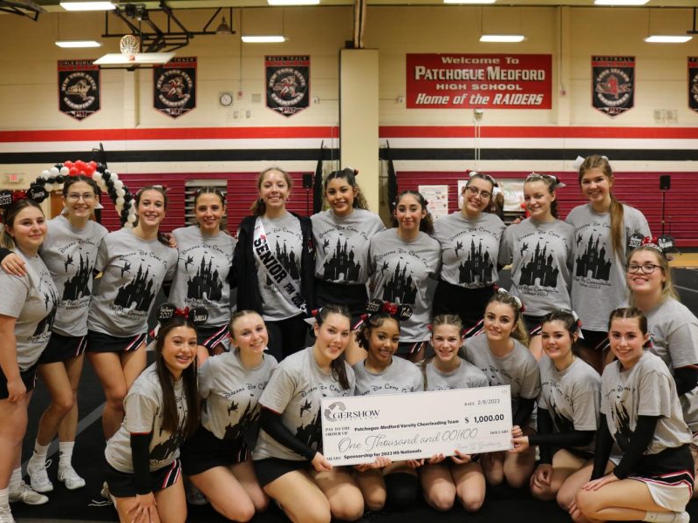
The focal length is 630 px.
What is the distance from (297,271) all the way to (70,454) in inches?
67.9

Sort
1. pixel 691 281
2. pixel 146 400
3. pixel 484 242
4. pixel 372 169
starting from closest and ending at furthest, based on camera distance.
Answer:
pixel 146 400 < pixel 484 242 < pixel 691 281 < pixel 372 169

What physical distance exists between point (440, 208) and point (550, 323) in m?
14.8

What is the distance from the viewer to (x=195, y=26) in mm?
18148

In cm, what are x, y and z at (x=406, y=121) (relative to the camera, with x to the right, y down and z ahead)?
(163, -401, 1817)

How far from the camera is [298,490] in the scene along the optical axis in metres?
3.22

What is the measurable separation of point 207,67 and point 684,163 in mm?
14111

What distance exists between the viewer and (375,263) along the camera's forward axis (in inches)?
162

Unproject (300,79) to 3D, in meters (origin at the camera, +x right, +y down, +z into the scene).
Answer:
(-1.38, -5.18, 18.03)

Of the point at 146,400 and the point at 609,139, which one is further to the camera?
the point at 609,139

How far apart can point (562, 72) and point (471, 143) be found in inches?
125

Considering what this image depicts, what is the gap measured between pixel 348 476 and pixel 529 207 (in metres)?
2.00

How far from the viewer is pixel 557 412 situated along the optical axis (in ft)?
11.7

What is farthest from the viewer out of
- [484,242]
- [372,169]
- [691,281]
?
[372,169]

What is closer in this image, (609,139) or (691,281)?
(691,281)

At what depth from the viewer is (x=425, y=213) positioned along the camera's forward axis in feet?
13.8

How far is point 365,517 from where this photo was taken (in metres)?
3.31

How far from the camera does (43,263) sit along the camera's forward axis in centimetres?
330

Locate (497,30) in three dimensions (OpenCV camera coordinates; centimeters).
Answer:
(420, -651, 1795)

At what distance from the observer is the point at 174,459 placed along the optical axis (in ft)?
10.6

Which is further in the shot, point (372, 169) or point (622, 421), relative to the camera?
point (372, 169)

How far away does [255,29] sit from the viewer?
18.0 m

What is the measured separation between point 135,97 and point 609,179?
1665 cm
